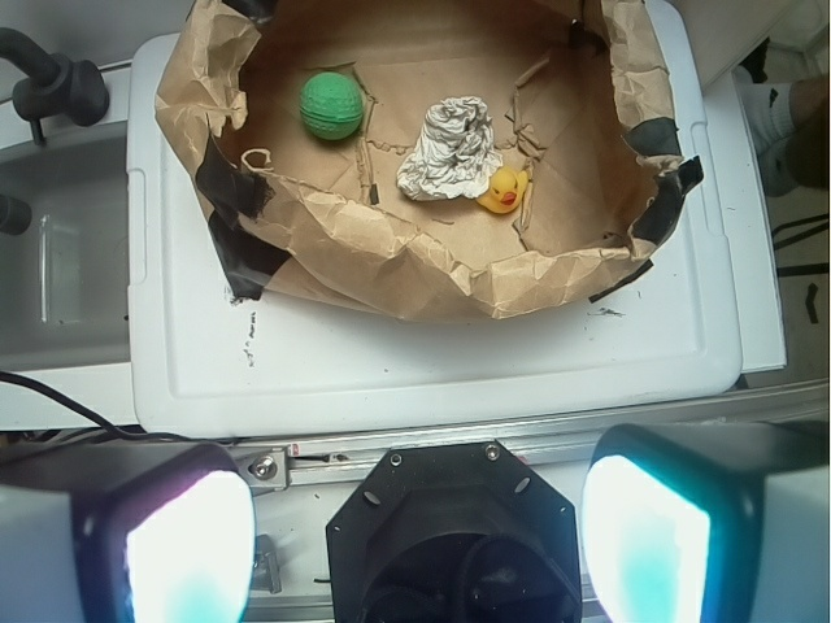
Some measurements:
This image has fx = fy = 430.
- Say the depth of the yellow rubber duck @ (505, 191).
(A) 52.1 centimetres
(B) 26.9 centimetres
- (B) 26.9 centimetres
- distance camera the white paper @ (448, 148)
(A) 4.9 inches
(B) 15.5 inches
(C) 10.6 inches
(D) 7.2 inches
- (C) 10.6 inches
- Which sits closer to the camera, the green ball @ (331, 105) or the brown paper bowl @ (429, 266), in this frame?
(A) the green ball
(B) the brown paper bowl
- (B) the brown paper bowl
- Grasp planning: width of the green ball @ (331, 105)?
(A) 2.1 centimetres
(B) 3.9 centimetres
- (B) 3.9 centimetres
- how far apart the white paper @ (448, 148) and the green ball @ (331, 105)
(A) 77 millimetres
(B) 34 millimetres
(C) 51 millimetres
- (A) 77 millimetres
